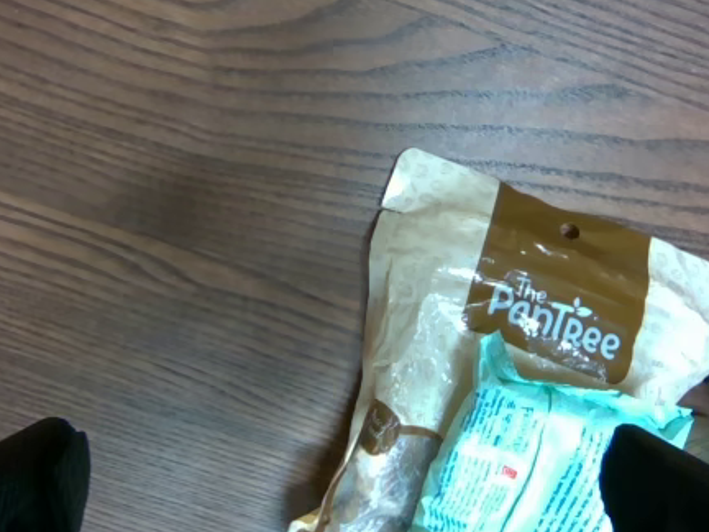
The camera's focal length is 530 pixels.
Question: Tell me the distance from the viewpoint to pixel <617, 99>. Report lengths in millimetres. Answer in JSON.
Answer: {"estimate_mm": 221}

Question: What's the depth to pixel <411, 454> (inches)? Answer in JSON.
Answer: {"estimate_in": 8.5}

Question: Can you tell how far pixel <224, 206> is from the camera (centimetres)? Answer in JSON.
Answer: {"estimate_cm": 22.7}

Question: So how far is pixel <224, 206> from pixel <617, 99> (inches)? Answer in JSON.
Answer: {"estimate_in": 6.7}

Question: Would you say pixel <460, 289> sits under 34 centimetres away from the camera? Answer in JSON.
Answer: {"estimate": true}

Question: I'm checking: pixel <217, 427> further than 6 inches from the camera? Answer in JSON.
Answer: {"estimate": true}

